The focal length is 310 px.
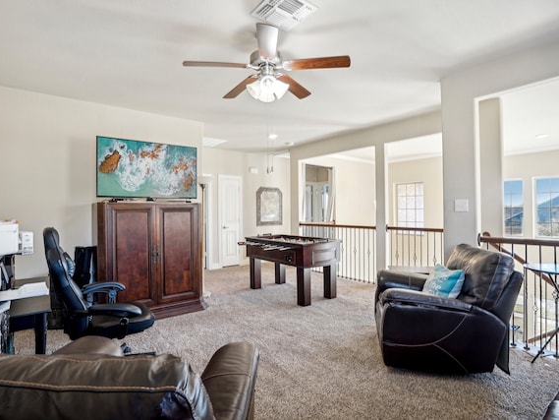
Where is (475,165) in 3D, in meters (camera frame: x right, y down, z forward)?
(1.98, -0.45, 3.16)

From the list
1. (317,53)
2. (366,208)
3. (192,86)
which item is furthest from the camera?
(366,208)

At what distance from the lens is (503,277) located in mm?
2233

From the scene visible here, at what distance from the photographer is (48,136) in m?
3.64

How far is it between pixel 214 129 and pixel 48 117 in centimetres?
235

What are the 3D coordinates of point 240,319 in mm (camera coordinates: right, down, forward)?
(-461, 1276, 3630)

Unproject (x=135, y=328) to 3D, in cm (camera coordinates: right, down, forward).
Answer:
(-107, 87, 228)

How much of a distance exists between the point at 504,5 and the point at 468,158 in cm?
143

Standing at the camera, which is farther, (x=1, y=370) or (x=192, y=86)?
(x=192, y=86)

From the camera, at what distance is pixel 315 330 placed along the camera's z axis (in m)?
3.25

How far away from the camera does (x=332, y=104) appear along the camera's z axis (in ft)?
13.7

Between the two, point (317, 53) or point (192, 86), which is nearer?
point (317, 53)

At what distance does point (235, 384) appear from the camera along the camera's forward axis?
1092 millimetres

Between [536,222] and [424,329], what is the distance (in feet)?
21.2

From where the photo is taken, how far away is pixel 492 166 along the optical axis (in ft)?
11.9

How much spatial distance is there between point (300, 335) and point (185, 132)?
336 cm

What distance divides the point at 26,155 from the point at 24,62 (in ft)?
3.69

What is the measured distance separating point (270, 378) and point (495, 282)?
1.78 meters

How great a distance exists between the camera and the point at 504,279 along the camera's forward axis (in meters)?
2.23

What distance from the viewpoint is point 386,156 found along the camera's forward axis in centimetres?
529

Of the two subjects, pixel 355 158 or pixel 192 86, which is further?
pixel 355 158

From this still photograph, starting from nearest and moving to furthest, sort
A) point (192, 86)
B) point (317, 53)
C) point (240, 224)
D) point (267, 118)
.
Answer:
1. point (317, 53)
2. point (192, 86)
3. point (267, 118)
4. point (240, 224)

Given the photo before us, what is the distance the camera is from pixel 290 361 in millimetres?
2595
